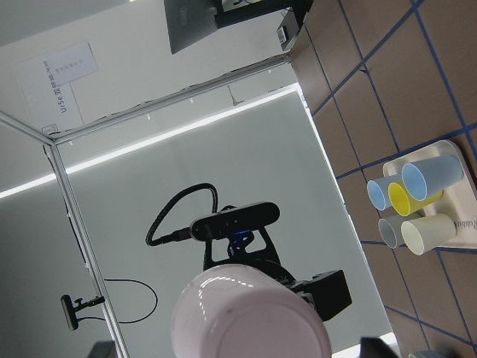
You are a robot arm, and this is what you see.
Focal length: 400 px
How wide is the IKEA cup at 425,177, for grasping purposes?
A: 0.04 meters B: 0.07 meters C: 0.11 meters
B
